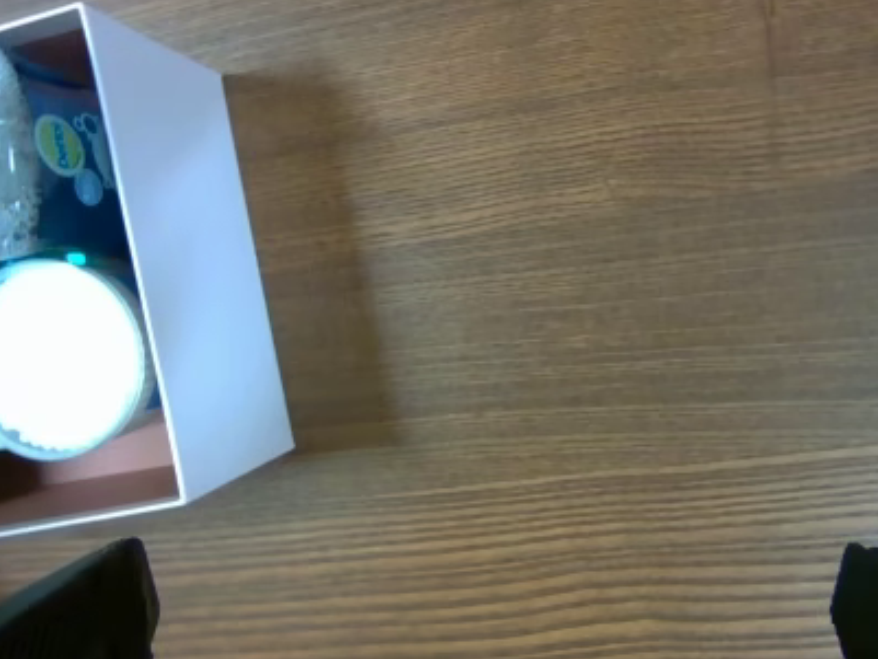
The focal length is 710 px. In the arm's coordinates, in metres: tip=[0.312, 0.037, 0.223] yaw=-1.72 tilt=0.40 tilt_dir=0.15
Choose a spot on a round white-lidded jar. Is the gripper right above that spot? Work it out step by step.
Round white-lidded jar: pixel (53, 371)
Going straight down, the gripper lands at: (578, 369)
Offset right in the picture ≈ -0.207 m
Offset up in the picture ≈ 0.003 m
Picture right, in the arm's axes = (cos(yaw), sin(yaw)) = (cos(-1.72), sin(-1.72)) = (-0.149, -0.989)
Picture up, in the arm's axes = (-sin(yaw), cos(yaw)) = (0.989, -0.149)
Move = offset right × picture right + offset up × picture up = -0.207 × (-0.149, -0.989) + 0.003 × (0.989, -0.149) = (0.034, 0.204) m
New position = tip + move = (0.312, 0.037) + (0.034, 0.204) = (0.346, 0.241) m
Distance to move = √(0.034² + 0.204²) = 0.207 m
Lined up (within 0.02 m)? 0.207 ≥ 0.02, so no
